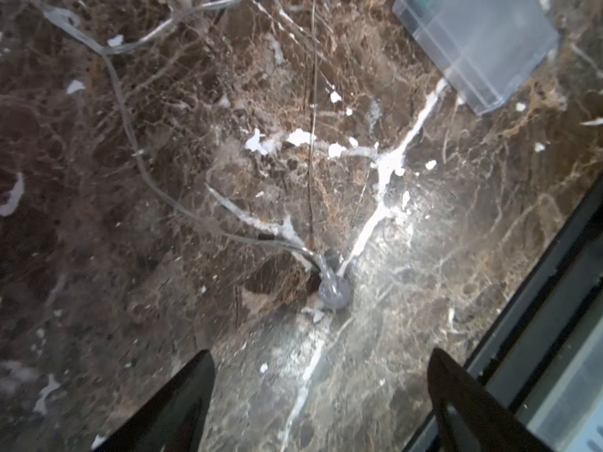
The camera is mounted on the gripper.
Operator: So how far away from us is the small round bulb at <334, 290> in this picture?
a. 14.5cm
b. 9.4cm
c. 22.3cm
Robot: a
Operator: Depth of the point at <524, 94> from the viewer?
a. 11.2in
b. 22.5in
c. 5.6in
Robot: c
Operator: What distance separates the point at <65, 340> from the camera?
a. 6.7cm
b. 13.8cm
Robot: b
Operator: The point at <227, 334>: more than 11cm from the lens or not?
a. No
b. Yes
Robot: b
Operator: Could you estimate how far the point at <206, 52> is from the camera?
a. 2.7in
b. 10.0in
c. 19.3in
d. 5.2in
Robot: d
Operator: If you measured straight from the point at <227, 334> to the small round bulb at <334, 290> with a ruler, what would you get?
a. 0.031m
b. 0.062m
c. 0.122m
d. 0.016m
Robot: b
